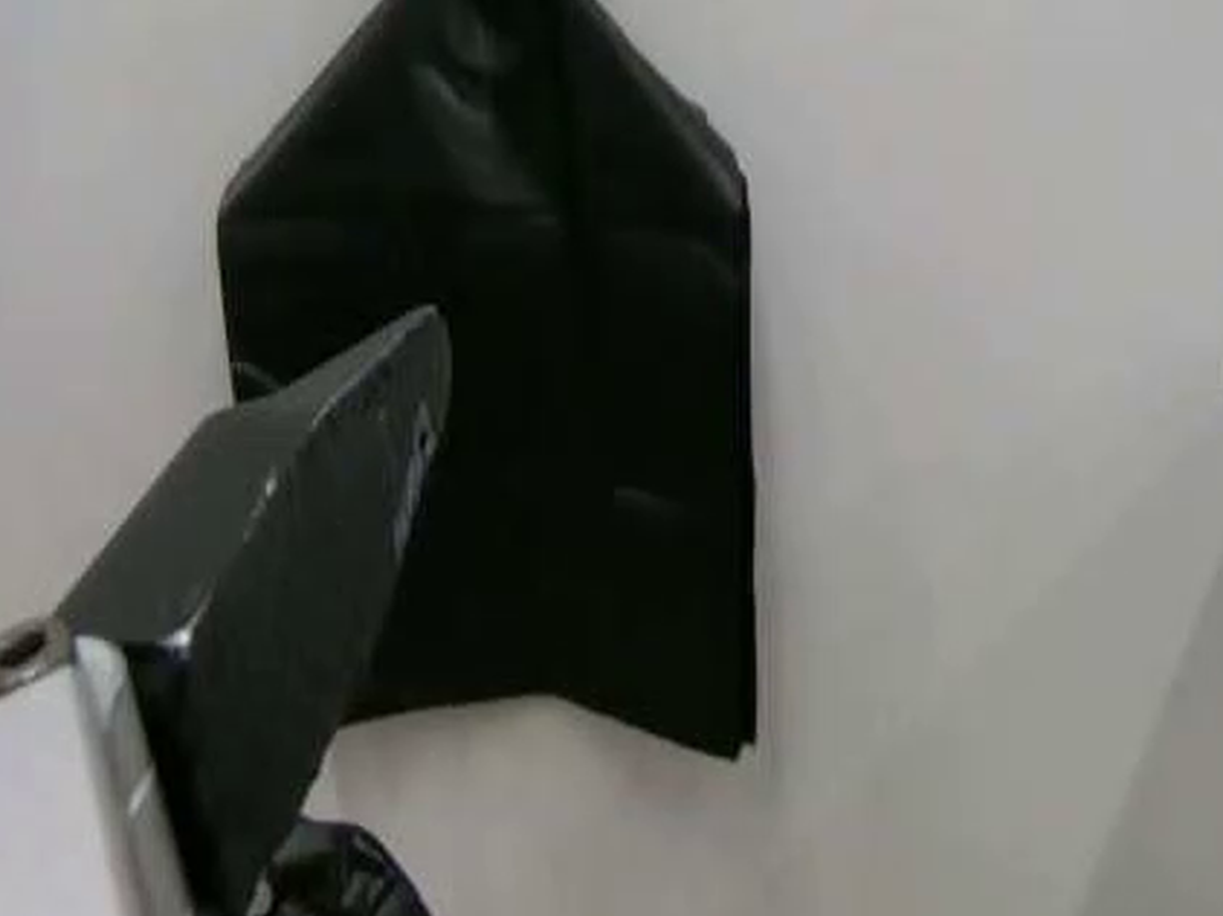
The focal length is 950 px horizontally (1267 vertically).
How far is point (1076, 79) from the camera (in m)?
0.545
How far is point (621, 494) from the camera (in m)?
0.552
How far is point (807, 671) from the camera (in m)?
0.608
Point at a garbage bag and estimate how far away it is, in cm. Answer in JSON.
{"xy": [485, 163], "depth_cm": 53.2}
